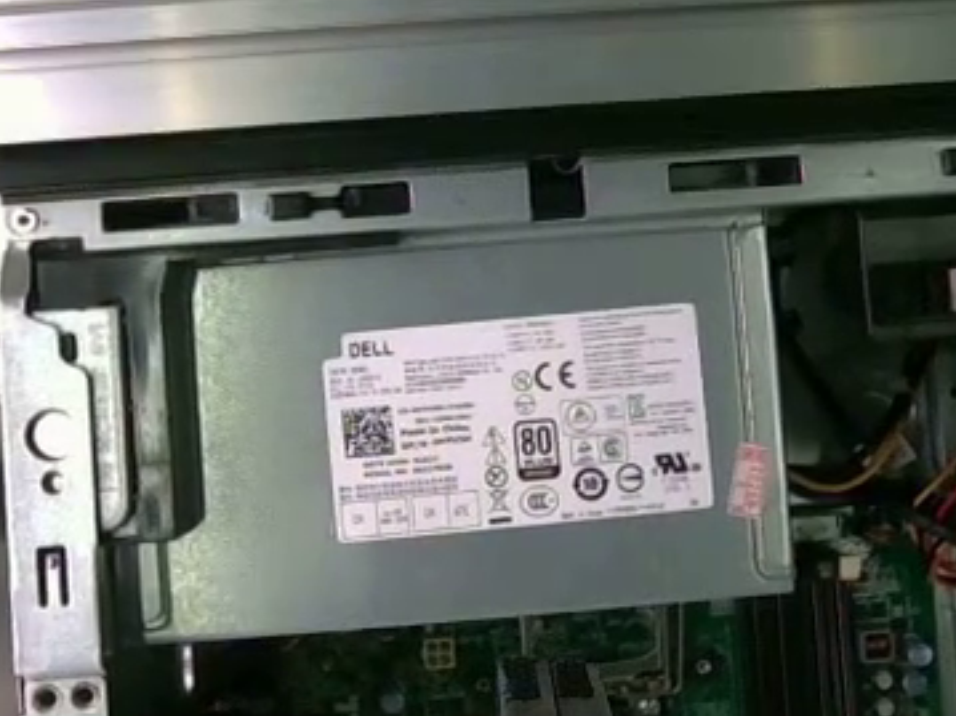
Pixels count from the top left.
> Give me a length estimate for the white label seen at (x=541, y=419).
77 mm
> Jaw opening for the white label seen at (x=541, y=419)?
42 mm
